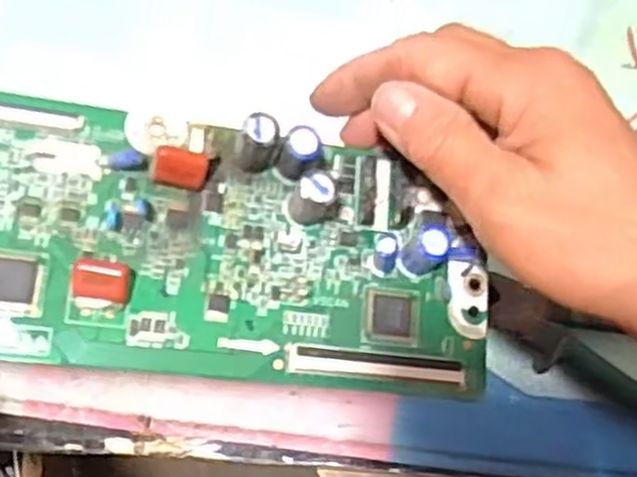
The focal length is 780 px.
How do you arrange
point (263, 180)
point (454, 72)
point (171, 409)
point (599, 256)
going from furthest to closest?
1. point (171, 409)
2. point (263, 180)
3. point (454, 72)
4. point (599, 256)

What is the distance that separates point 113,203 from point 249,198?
0.045m

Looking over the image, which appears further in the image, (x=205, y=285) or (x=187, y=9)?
(x=187, y=9)

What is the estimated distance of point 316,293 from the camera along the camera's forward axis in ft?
0.879

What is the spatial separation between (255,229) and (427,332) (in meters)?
0.070

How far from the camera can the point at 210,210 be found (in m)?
0.268

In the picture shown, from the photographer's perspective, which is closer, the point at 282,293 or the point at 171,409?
the point at 282,293

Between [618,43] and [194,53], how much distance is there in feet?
0.783

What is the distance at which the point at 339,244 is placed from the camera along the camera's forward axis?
274 millimetres

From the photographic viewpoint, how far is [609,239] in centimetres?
21.9

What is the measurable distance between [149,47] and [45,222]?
8.54 inches

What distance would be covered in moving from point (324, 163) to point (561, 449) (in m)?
0.240

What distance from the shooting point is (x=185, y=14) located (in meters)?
0.452

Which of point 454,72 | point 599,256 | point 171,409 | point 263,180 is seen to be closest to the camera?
point 599,256

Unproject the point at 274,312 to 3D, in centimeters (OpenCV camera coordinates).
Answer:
(-1.5, 2.5, 26.3)

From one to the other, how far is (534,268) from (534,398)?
0.223m

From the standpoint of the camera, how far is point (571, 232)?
0.221 m

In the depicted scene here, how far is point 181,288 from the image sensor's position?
0.850 ft

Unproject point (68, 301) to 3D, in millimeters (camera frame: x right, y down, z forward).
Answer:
(-79, 20, 250)

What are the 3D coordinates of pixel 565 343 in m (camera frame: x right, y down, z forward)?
(0.131, 0.056, 0.402)

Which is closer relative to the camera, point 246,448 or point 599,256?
point 599,256

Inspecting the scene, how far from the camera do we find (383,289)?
0.892ft

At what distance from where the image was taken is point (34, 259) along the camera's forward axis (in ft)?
0.830
